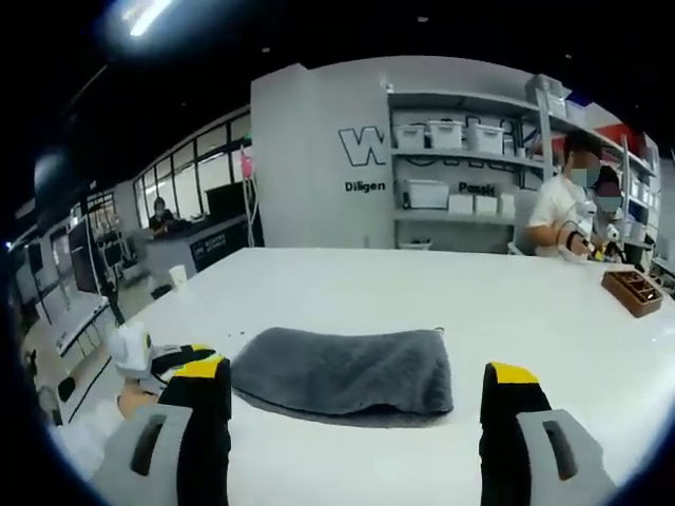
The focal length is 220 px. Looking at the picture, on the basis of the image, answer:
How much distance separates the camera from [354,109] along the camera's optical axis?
2.104 m

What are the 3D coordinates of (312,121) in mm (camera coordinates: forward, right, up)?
(2221, -433, 1655)

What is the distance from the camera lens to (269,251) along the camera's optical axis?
100.6cm

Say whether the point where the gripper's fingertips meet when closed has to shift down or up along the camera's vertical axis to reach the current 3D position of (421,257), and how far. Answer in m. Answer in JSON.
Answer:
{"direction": "up", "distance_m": 0.074}

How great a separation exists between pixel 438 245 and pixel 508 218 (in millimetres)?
922

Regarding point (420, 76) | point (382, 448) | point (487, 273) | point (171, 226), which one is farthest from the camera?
point (171, 226)

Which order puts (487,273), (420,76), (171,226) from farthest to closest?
(171,226) → (420,76) → (487,273)

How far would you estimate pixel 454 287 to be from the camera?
58.3 centimetres

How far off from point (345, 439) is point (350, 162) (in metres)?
2.552

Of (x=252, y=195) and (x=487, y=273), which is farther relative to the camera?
(x=252, y=195)

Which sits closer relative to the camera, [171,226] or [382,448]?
[382,448]

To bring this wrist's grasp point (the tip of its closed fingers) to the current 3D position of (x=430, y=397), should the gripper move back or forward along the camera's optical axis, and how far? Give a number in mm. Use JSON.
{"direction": "forward", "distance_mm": 121}

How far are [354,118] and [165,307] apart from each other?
2494 millimetres

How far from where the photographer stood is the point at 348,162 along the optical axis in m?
2.384

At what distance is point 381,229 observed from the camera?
2579mm

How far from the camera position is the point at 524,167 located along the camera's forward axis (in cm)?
180.5

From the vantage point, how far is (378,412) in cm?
26.0

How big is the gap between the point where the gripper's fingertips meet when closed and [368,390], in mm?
188

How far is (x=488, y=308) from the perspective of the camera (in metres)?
0.472

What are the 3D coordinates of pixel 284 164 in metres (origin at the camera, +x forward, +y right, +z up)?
(2.475, -0.802, 1.200)

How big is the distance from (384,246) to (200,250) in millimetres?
2085

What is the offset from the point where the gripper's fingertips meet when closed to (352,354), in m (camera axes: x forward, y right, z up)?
(0.221, -0.006, -0.097)

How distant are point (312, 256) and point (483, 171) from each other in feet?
7.332

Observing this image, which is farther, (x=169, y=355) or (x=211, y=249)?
(x=211, y=249)

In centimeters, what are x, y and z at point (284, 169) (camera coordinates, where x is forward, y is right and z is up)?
(249.3, -80.3, 114.9)

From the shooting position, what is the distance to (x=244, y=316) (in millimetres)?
517

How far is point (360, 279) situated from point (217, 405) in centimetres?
61.1
